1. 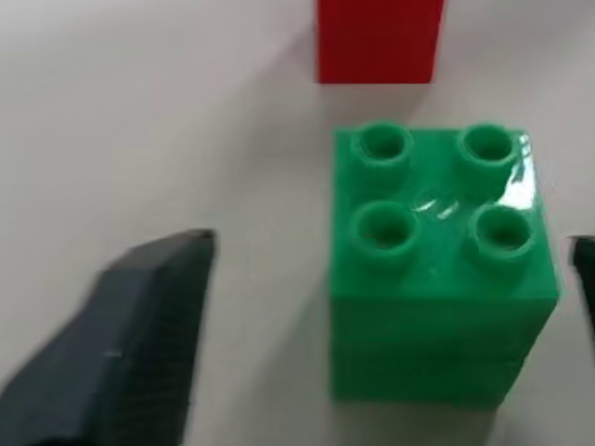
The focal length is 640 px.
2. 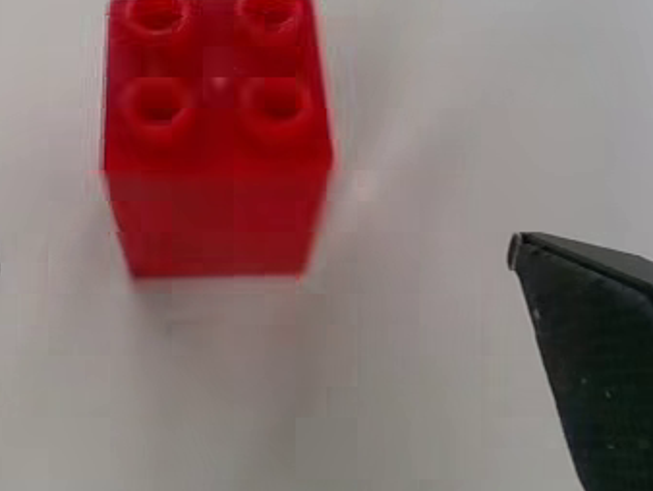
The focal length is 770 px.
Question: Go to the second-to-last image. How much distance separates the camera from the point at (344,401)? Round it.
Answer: The point at (344,401) sits 11 centimetres from the camera.

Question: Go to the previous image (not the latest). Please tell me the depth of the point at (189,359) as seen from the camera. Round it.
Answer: The estimated depth of the point at (189,359) from the camera is 9 centimetres.

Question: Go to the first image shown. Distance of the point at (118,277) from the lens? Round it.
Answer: The depth of the point at (118,277) is 8 centimetres.

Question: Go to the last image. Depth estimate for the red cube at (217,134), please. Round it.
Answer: The z-distance from the camera to the red cube at (217,134) is 11 centimetres.

